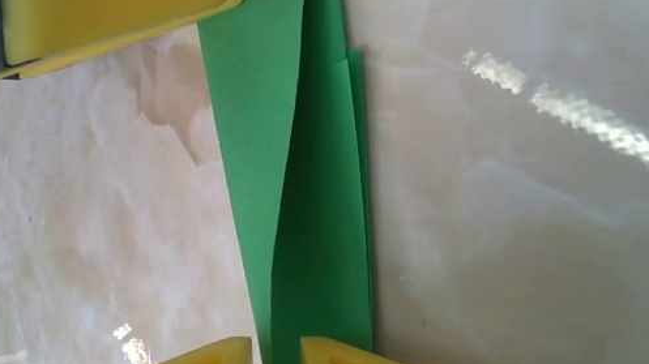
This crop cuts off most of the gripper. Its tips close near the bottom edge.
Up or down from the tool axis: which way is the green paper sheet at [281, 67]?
up
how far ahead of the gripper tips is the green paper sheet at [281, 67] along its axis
around 3.4 centimetres
